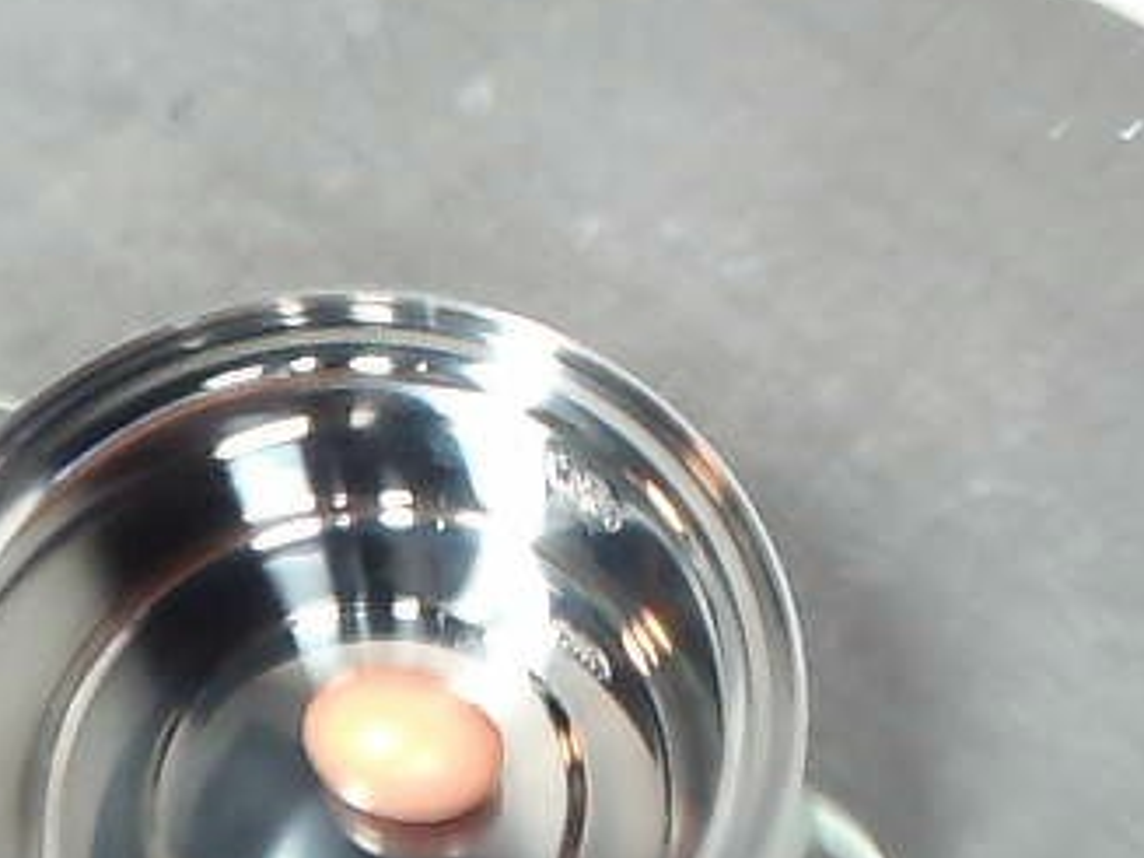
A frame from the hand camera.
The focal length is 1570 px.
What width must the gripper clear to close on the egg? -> 5.5 cm
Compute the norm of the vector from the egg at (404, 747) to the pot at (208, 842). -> 6.7 cm
